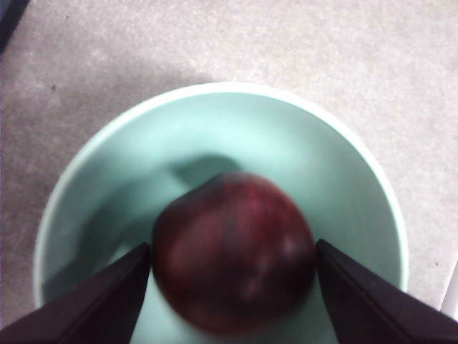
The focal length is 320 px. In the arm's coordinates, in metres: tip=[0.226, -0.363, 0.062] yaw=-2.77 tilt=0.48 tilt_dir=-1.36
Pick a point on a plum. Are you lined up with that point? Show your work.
Plum: pixel (233, 251)
Going straight down, the gripper lands at: (237, 250)
Error right in the picture ≈ -0.003 m
Error up in the picture ≈ 0.003 m
Picture right, in the arm's axes = (cos(yaw), sin(yaw)) = (cos(-2.77), sin(-2.77)) = (-0.932, -0.363)
Picture up, in the arm's axes = (-sin(yaw), cos(yaw)) = (0.363, -0.932)
Move = error right · picture right + error up · picture up = -0.003 · (-0.932, -0.363) + 0.003 · (0.363, -0.932) = (0.004, -0.002) m
Goal = tip + move = (0.226, -0.363) + (0.004, -0.002) = (0.230, -0.365) m
Length of the move = √(0.004² + (-0.002)²) = 0.004 m
Lined up (within 0.02 m)? 0.004 < 0.02, so yes
